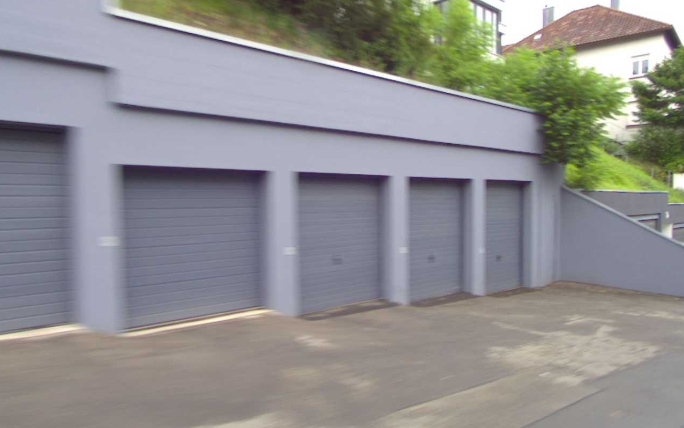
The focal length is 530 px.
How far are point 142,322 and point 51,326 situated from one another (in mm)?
1171

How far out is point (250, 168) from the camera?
26.7 feet

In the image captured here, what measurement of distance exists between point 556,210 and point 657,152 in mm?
21115

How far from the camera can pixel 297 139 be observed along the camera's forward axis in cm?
857

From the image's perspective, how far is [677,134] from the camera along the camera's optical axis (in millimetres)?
31762

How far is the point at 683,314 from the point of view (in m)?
11.1

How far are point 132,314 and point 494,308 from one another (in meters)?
6.81

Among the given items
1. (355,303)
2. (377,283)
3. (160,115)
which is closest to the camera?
(160,115)

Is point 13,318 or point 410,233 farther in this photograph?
point 410,233

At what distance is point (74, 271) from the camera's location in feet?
20.3

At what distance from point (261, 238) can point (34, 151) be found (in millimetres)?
3496

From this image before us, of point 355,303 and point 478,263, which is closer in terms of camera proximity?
point 355,303

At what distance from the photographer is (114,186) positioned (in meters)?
6.66

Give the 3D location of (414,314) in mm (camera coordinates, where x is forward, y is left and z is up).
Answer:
(9140, -1213, -1644)

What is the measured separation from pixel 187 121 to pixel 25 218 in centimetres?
237

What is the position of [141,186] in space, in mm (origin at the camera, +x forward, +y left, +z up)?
(6889, 2688, 353)

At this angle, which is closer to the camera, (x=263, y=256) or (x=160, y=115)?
(x=160, y=115)

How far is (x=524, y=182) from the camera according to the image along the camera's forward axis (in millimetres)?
14803

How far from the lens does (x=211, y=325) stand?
6985 mm

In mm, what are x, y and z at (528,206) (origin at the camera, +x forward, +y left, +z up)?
(14708, -4880, 166)

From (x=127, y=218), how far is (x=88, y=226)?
2.27 ft

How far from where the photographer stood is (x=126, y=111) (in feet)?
21.3

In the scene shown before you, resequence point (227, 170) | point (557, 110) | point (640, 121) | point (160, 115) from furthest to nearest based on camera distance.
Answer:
point (640, 121)
point (557, 110)
point (227, 170)
point (160, 115)
